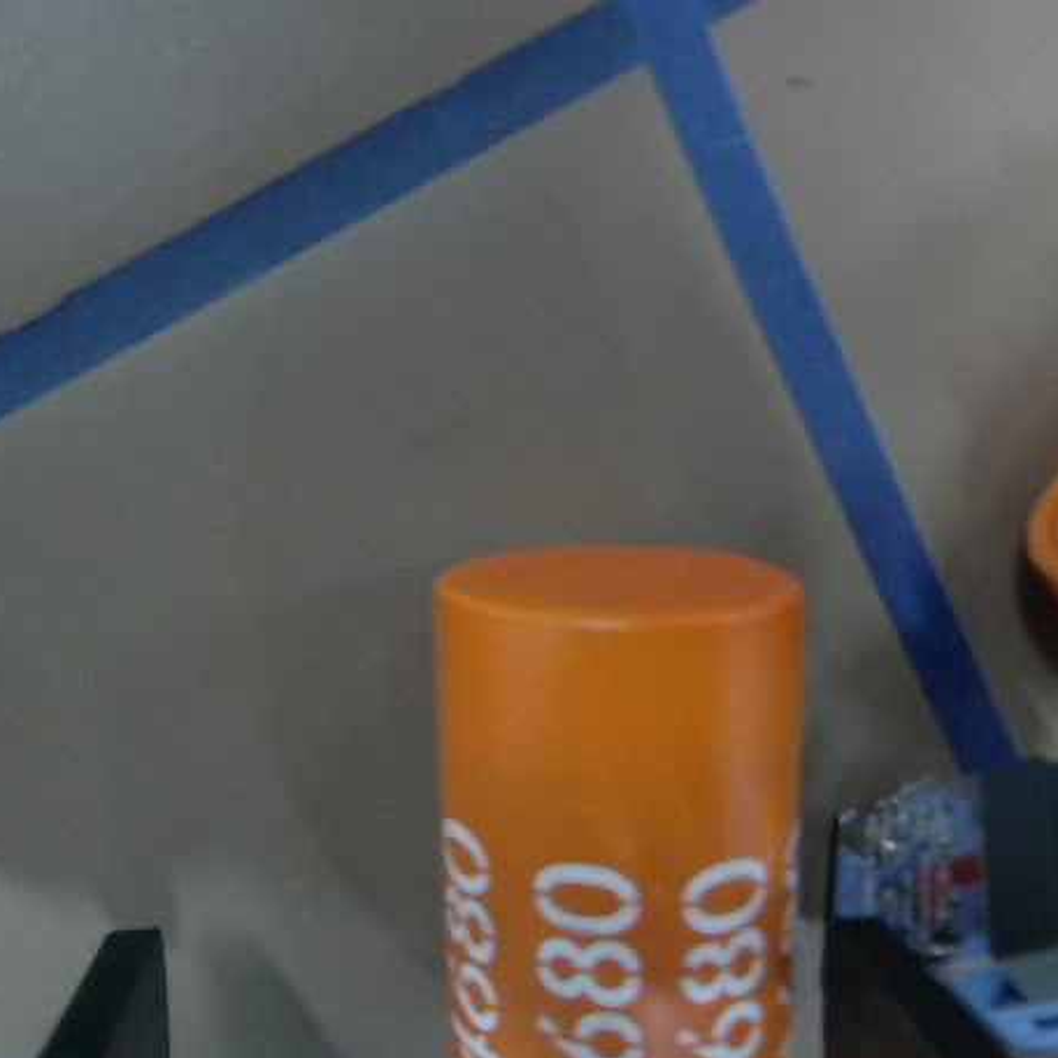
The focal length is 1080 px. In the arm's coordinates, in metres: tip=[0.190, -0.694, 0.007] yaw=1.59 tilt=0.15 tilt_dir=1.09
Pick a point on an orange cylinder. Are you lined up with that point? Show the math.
Orange cylinder: at (619, 684)
Spot straight below the gripper: (484, 948)
Offset right in the image: about 0.008 m
Offset up in the image: about 0.051 m
Image right, in the arm's axes = (cos(yaw), sin(yaw)) = (cos(1.59), sin(1.59)) = (-0.019, 1.000)
Image up, in the arm's axes = (-sin(yaw), cos(yaw)) = (-1.000, -0.019)
Move = offset right * image right + offset up * image up = 0.008 * (-0.019, 1.000) + 0.051 * (-1.000, -0.019) = (-0.051, 0.007) m
Goal = tip + move = (0.190, -0.694) + (-0.051, 0.007) = (0.139, -0.687) m
Distance to move = sqrt((-0.051)^2 + 0.007^2) = 0.051 m
Lined up (within 0.02 m)? 0.051 >= 0.02, so no
